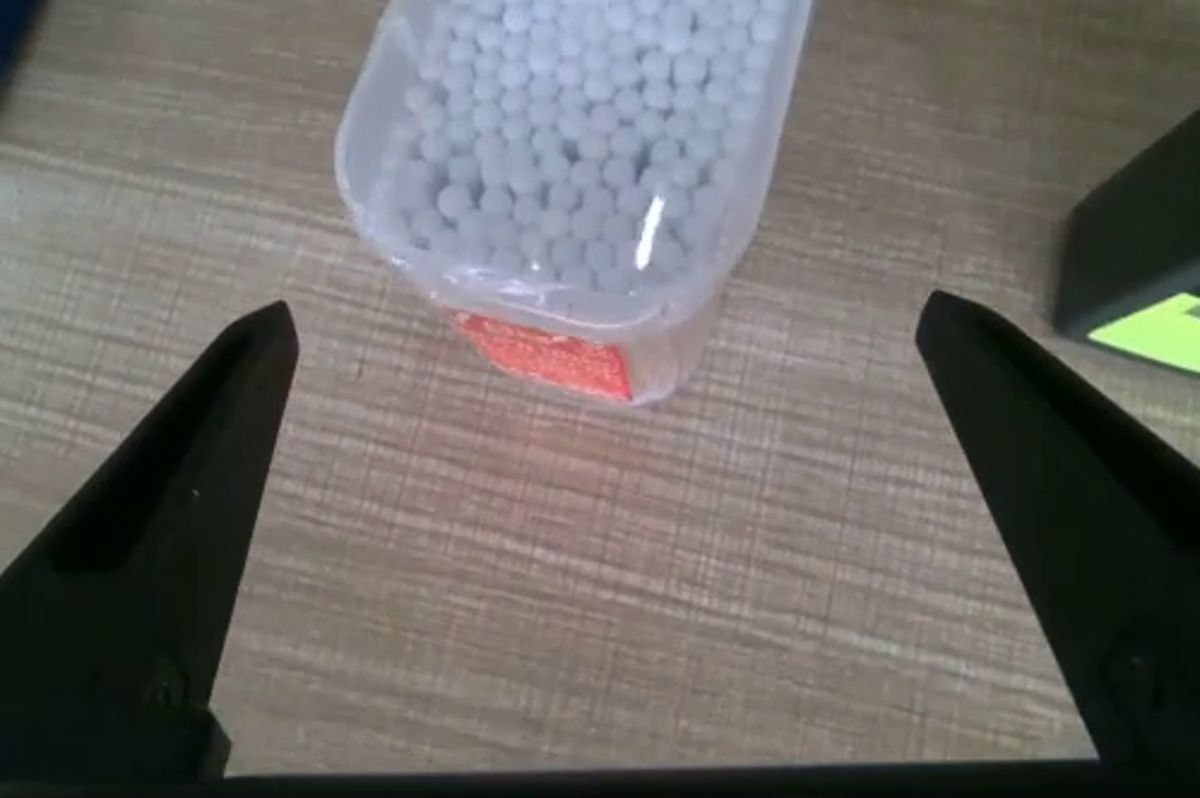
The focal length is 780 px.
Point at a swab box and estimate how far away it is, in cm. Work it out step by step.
Position in the image: (583, 174)
Edge pixels: (360, 80), (771, 180)
Size in the image = sqrt((771 - 360)**2 + (180 - 80)**2) = 423 px
Physical size ~ 6.0 cm
Distance from the camera = focal length * physical size / size in the image = 780 * 6.0 / 423 = 11.1 cm
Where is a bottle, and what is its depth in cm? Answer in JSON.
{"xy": [1196, 246], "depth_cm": 12.8}
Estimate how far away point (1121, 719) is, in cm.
7.6
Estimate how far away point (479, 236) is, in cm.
10.8
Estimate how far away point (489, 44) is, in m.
0.113
